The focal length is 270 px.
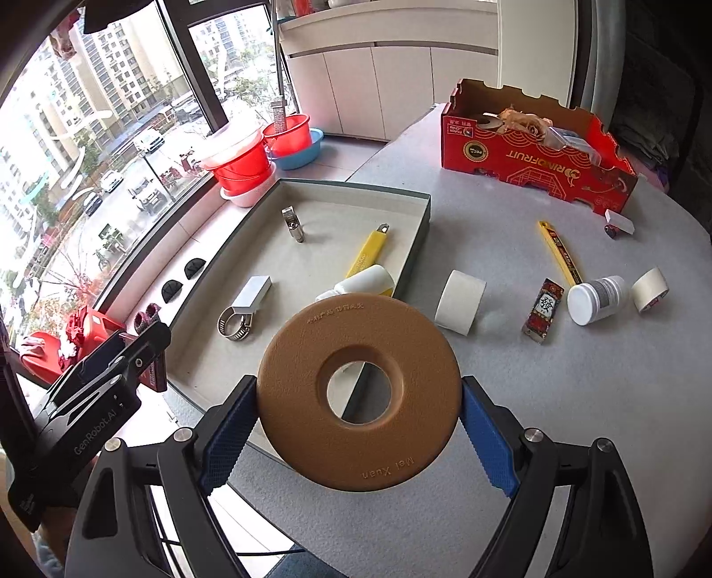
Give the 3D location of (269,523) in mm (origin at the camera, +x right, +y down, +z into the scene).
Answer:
(-76, 186, 169)

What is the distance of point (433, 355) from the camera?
10.7 cm

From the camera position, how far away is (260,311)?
27.0 cm

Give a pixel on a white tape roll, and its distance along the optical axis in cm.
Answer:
(459,303), 19.8 cm

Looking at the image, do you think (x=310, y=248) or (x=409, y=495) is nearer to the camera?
(x=409, y=495)

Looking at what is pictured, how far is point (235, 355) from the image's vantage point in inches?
9.84

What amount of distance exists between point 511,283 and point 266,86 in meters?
1.759

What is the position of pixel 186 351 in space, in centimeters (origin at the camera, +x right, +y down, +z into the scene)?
(-19.4, 5.3, 26.1)

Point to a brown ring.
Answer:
[356, 391]

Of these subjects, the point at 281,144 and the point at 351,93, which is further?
the point at 281,144

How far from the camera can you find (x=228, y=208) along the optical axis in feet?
4.398

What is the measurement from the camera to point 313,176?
1.331 metres

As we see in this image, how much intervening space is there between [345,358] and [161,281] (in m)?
1.486

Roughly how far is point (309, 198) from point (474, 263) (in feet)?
0.742

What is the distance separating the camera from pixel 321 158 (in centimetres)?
141.9

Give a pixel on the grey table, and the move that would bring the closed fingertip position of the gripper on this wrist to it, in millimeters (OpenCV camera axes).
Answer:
(556, 378), offset (174, 30, 62)

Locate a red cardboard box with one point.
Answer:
[534,156]

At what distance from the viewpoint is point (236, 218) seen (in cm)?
127.3

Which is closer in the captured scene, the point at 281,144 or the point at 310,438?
the point at 310,438

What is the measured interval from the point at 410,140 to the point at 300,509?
1.730ft

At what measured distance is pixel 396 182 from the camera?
0.349 metres
